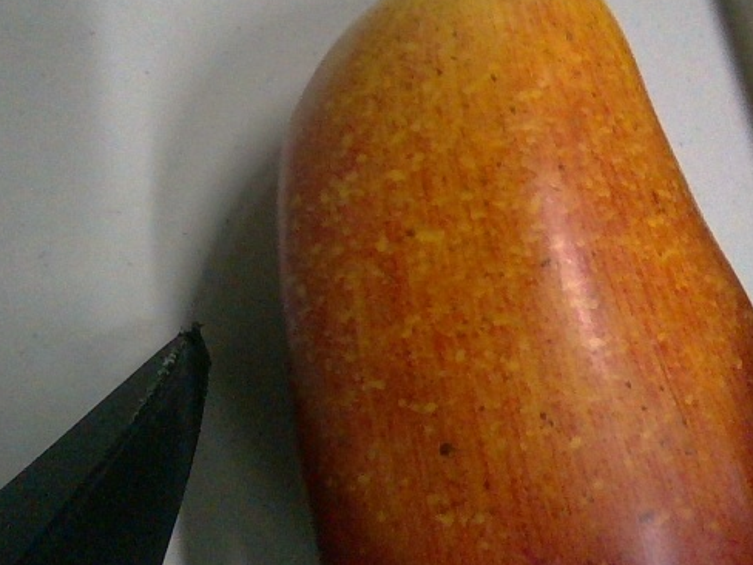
how much distance between gripper fingers and the mango at (543, 297)
Around 42mm to the mango at (543, 297).
